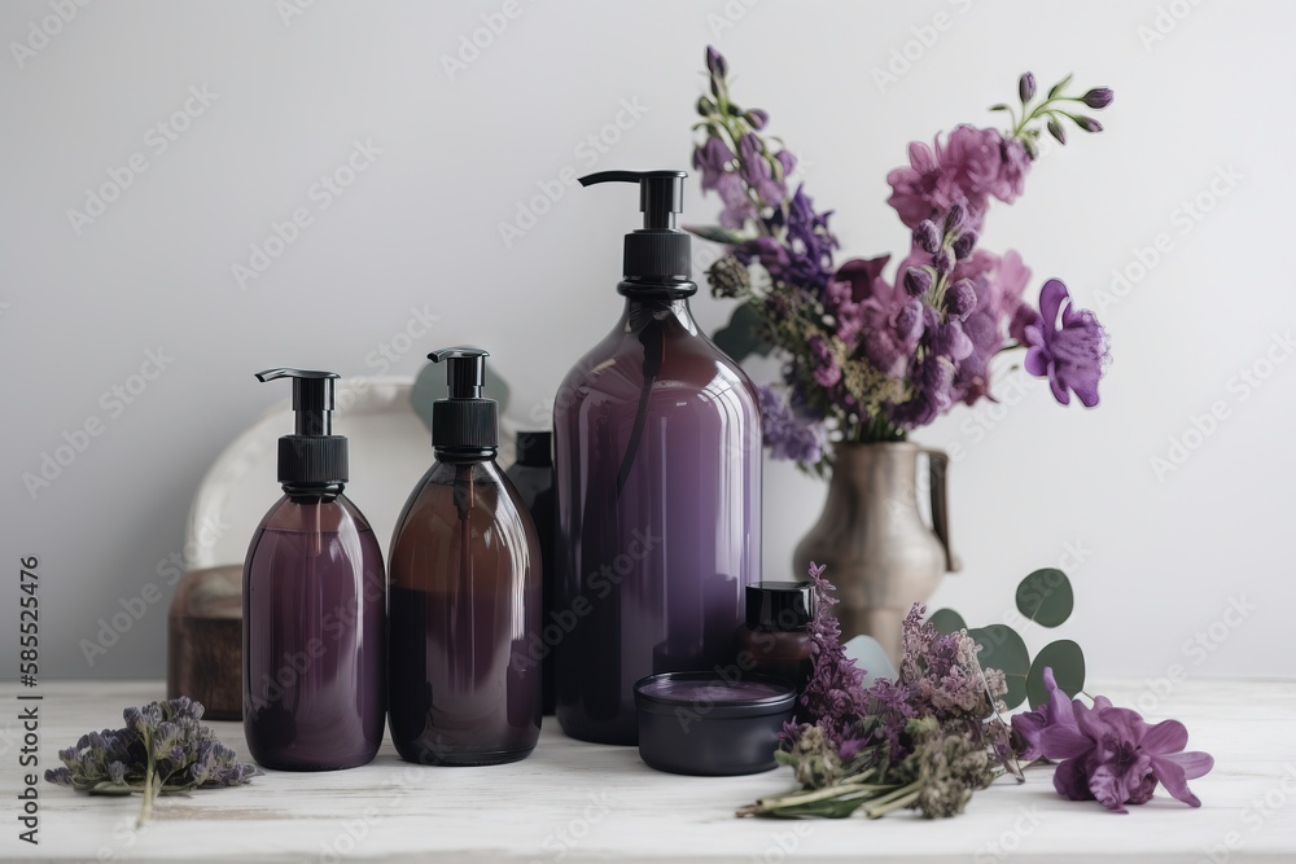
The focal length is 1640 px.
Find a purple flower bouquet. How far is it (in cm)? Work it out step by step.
Position in the image: (874, 312)
Endpoints: (695, 231), (1099, 324)
Size in the image = √((1099 - 695)² + (324 - 231)²) = 415 px
Physical size ≈ 21.8 cm
Distance = focal length · physical size / size in the image = 1640 · 21.8 / 415 = 86.1 cm
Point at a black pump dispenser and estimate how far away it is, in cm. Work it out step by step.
Position in the image: (310, 433)
Endpoints: (303, 369), (316, 486)
Size in the image = √((316 - 303)² + (486 - 369)²) = 118 px
Physical size ≈ 5.2 cm
Distance = focal length · physical size / size in the image = 1640 · 5.2 / 118 = 72.3 cm
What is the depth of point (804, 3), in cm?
96.8
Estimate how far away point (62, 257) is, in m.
0.95
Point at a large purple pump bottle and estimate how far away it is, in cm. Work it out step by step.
Position in the image: (649, 486)
Endpoints: (634, 742), (673, 171)
Size in the image = √((673 - 634)² + (742 - 171)²) = 572 px
Physical size ≈ 27.3 cm
Distance = focal length · physical size / size in the image = 1640 · 27.3 / 572 = 78.3 cm
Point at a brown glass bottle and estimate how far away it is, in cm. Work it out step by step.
Position in the image: (465, 597)
Endpoints: (465, 349), (465, 764)
Size in the image = 764 - 349 = 415 px
Physical size ≈ 18.7 cm
Distance = focal length · physical size / size in the image = 1640 · 18.7 / 415 = 73.9 cm
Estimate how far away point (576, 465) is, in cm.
78.8
